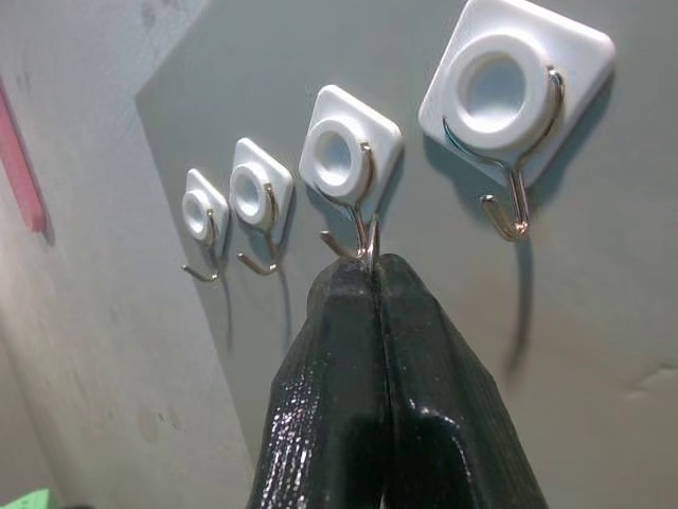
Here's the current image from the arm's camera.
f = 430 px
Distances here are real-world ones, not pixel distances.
the spot at x=216, y=298–the spot at x=433, y=103 distance	21.0 centimetres
the hooks at x=518, y=198 depth (from camera)	12.2 centimetres
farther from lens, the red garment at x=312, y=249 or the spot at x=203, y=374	no red garment visible
nearer item, the spot at x=396, y=421 vs the spot at x=425, y=152	the spot at x=396, y=421
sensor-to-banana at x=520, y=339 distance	no banana visible
